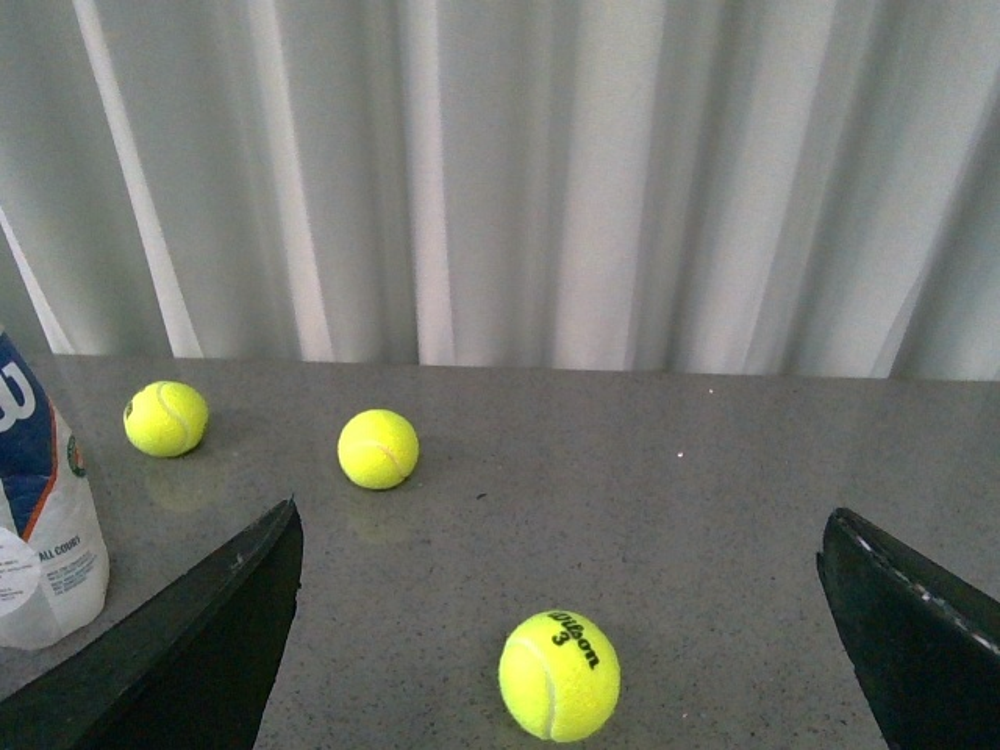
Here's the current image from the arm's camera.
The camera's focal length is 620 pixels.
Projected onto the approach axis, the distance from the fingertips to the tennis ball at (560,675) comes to 5 in.
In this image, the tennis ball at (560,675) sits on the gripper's right.
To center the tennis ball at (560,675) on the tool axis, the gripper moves 1 in right and 9 in down.
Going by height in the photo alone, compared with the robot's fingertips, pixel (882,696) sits lower.
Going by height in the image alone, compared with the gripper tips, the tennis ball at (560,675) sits lower.
